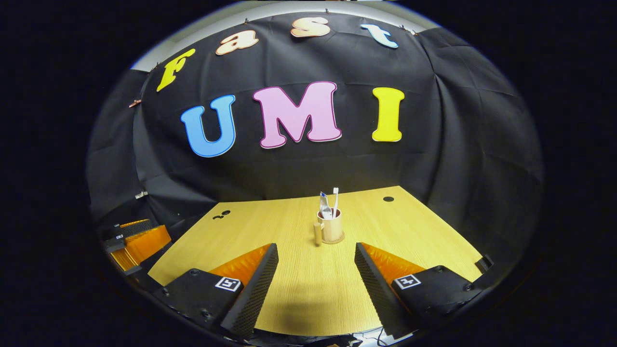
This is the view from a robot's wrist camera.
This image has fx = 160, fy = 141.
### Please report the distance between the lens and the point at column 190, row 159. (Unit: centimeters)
66.2 cm

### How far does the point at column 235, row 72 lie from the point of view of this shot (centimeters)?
49.2 cm

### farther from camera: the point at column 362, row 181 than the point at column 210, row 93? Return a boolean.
true

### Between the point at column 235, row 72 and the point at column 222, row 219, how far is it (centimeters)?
80.5 cm

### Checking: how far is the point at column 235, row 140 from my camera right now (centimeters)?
64.6 cm

